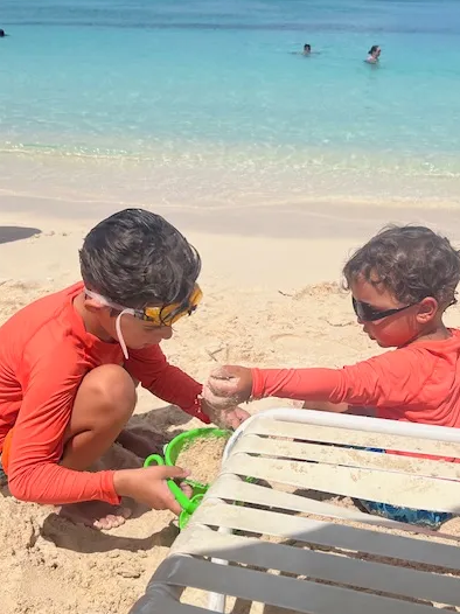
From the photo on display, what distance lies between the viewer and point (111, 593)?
80.5 inches

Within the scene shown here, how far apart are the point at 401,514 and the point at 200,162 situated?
586cm

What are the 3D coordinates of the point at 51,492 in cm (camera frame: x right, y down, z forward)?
(-51, 53, 199)

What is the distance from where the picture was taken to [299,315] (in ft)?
12.3

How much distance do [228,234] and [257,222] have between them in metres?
0.40

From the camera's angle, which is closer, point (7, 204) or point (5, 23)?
point (7, 204)

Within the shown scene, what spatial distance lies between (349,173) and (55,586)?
5929 mm

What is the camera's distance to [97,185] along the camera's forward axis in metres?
6.73

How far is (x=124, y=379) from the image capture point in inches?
84.2

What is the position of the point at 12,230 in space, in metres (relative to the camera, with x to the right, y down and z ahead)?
(-1.63, -0.57, 5.18)

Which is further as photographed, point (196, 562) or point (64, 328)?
point (64, 328)

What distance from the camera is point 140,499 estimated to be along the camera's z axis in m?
2.04

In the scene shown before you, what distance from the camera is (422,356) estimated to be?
7.72 feet

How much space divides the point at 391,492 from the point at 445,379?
0.68 m

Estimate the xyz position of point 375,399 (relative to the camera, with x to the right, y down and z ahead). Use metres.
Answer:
(0.49, 0.31, 2.32)

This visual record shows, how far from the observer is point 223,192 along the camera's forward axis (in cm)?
644

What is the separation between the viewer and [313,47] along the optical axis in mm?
21139

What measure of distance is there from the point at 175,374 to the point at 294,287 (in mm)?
1691

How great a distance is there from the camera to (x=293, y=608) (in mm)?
1422

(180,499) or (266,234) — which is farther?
(266,234)

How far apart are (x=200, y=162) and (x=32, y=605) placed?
20.1ft

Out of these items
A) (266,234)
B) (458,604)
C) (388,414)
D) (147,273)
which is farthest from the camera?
(266,234)

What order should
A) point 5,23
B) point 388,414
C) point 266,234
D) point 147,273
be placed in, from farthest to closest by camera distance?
point 5,23, point 266,234, point 388,414, point 147,273
